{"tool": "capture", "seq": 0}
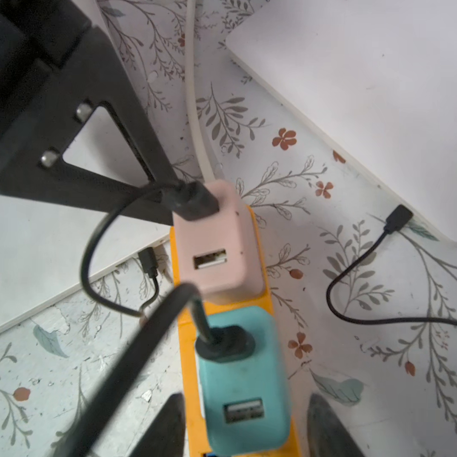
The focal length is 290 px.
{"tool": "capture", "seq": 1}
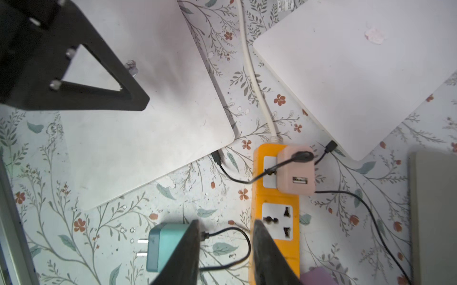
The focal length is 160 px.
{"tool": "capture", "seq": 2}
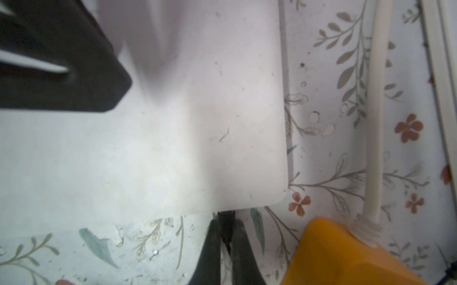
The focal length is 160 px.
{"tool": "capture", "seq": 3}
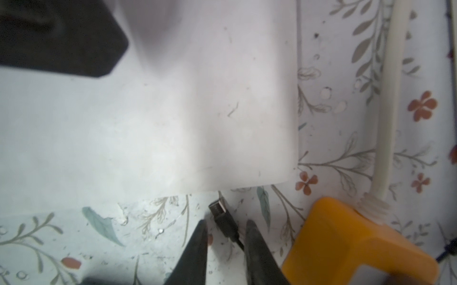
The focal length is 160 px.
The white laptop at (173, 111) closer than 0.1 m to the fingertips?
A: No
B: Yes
B
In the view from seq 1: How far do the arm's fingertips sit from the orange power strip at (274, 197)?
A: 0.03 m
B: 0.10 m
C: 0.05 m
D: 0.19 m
B
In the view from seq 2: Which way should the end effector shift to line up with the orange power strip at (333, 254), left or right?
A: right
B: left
A
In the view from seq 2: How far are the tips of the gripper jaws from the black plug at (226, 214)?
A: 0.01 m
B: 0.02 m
A
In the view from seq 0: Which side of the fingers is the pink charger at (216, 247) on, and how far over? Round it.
0.01 m to the left.
